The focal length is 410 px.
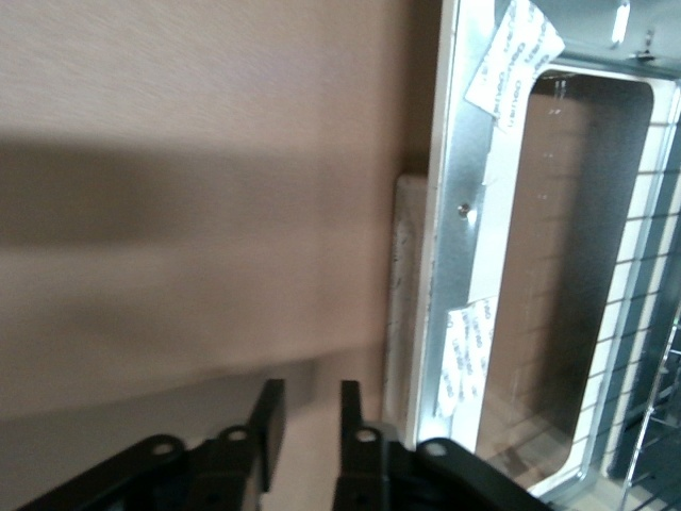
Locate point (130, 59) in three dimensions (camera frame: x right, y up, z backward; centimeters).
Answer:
(-6.1, 5.6, -11.5)

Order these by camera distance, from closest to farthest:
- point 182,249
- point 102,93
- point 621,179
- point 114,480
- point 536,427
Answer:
point 114,480 → point 102,93 → point 182,249 → point 621,179 → point 536,427

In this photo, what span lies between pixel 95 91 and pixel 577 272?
26.7cm

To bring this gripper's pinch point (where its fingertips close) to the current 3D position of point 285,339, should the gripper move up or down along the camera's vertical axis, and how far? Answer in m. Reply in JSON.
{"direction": "up", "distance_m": 0.020}

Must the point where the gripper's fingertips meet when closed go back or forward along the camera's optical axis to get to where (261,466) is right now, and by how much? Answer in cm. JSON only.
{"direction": "back", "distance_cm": 4.4}

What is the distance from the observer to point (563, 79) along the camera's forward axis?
21.0 cm

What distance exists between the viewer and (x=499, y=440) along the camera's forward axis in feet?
0.892

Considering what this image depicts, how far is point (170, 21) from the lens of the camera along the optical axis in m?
0.118

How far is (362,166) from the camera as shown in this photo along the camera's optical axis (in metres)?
0.165

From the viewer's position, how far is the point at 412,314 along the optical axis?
0.596 feet

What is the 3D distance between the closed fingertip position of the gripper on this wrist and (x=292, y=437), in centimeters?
3.9

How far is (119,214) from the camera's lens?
126 millimetres

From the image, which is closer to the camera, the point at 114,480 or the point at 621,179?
the point at 114,480

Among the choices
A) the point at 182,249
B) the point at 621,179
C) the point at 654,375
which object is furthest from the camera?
the point at 654,375

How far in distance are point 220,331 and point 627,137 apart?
22.4 cm

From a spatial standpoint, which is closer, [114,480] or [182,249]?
[114,480]

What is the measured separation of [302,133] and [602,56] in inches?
4.91

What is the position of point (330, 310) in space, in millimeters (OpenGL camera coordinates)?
(-6, -23, -175)

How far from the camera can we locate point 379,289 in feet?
0.608

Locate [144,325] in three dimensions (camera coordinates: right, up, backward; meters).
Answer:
(-0.068, -0.023, -0.137)

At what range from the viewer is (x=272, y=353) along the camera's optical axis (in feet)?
0.543

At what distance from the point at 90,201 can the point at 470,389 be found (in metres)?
0.163

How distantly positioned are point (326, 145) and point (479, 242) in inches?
2.73

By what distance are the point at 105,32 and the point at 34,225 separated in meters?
0.058

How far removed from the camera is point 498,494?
8.6 cm

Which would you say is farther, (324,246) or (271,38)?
(324,246)

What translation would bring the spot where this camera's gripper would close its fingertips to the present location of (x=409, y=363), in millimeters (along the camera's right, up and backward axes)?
(37, 8, -20)
